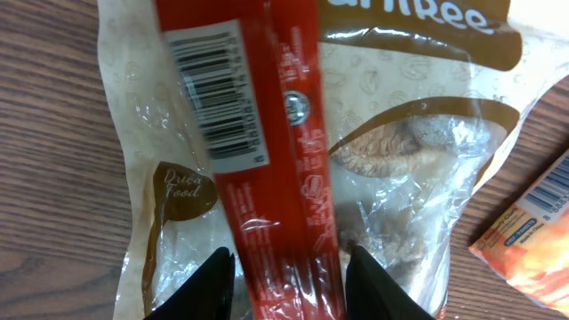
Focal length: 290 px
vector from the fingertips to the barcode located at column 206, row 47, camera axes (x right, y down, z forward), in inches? (-0.6, -2.2, -1.4)
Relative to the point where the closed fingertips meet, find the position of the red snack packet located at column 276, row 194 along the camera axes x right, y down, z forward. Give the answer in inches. (-0.1, -1.0, -1.0)
